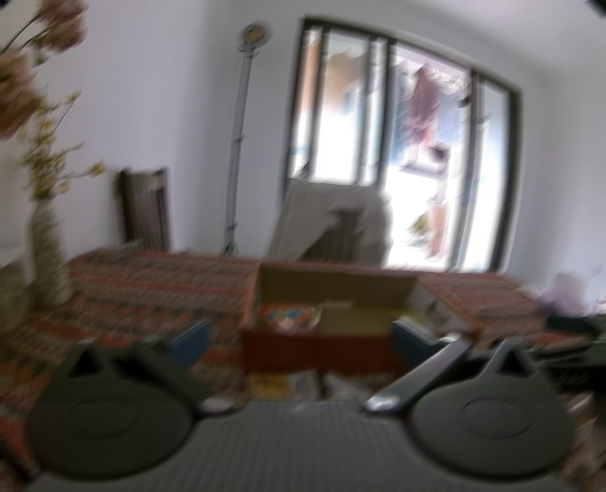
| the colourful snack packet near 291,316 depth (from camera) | 415 mm |
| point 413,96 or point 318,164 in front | point 318,164 |
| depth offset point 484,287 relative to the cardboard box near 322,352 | 411 mm |
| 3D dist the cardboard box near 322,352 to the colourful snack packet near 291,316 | 113 mm |
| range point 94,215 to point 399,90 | 2829 mm |
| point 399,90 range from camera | 2421 mm |
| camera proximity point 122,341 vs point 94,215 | point 122,341 |
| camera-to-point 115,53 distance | 543 mm |
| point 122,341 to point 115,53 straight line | 806 mm |
